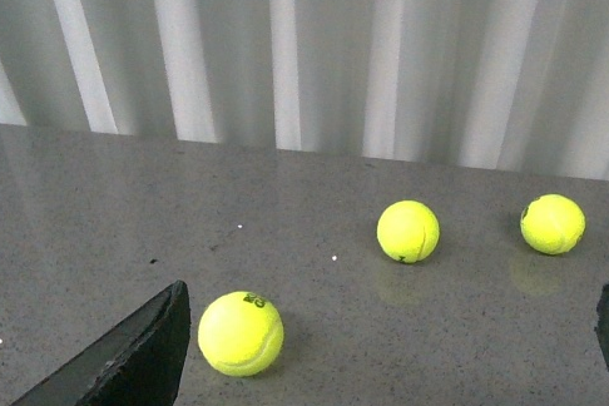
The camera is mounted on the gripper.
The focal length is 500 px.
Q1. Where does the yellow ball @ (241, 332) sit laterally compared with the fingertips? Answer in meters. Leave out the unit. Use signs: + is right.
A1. -0.085

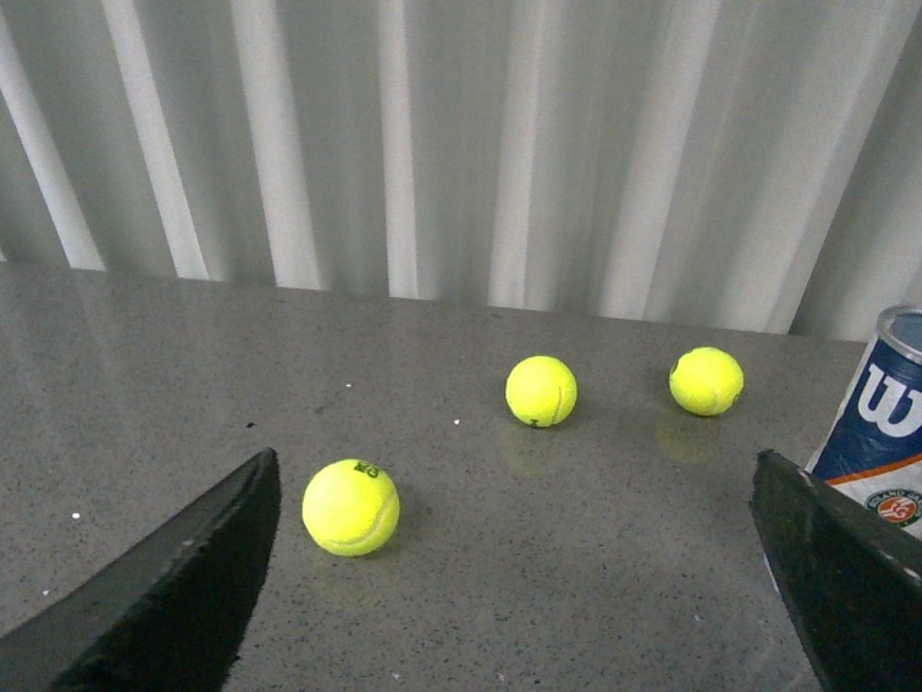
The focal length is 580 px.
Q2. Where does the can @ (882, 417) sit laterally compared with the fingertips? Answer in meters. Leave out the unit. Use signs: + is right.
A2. 0.219

